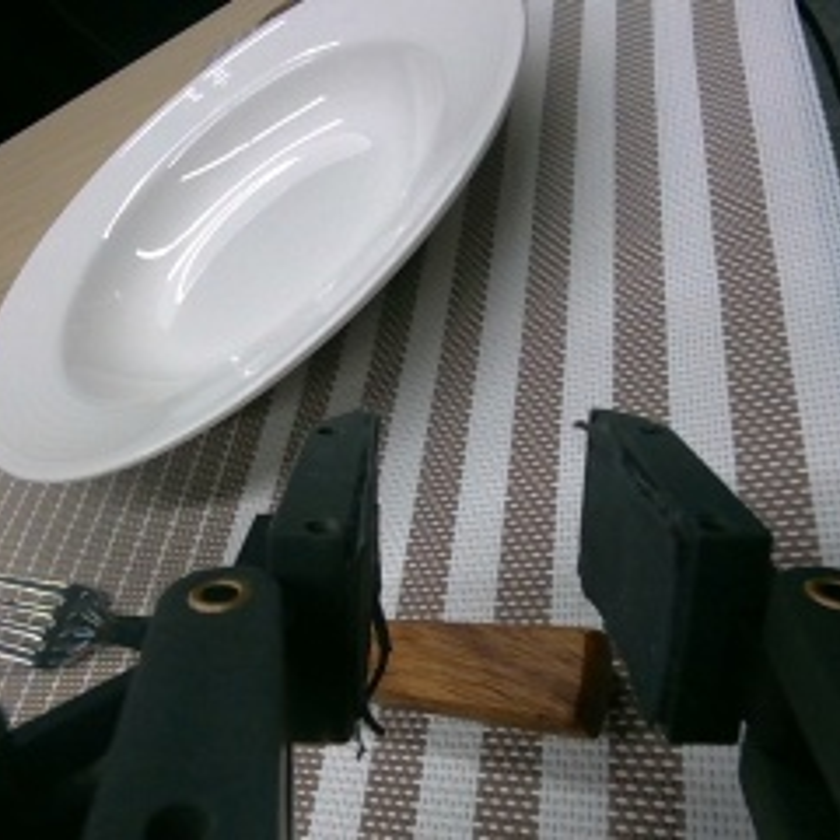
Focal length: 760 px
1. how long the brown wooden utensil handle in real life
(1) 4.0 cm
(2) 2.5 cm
1
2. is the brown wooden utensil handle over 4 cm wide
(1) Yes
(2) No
2
